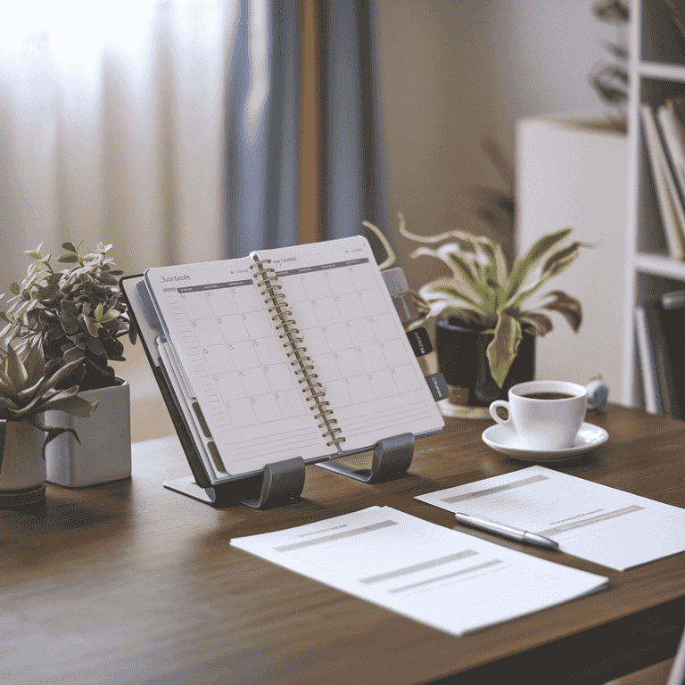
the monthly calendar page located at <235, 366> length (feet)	0.7
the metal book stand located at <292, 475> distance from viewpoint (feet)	4.9
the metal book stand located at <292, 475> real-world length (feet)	0.9
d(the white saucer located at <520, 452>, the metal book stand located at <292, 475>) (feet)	0.9
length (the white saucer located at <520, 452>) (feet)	0.5
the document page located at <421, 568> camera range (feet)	4.4
